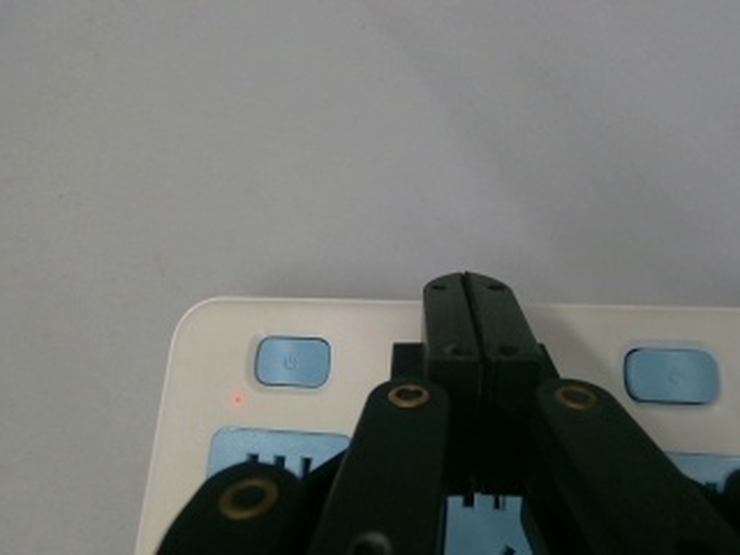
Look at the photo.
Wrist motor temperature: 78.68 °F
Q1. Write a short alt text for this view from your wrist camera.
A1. A closed black gripper hovers over a white device with blue buttons on a plain grey surface.

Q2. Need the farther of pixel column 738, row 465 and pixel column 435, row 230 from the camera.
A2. Pixel column 435, row 230

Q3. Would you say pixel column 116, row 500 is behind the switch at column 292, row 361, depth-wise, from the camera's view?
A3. Yes

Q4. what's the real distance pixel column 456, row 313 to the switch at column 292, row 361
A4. Approx. 4.7 centimeters

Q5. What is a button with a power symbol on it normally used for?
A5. Turning a device on or off

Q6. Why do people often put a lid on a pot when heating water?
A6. A lid keeps the heat in, so the water boils sooner.

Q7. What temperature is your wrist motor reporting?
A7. My wrist motor is reporting 78.68 °F.

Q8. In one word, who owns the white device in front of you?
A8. Unknown

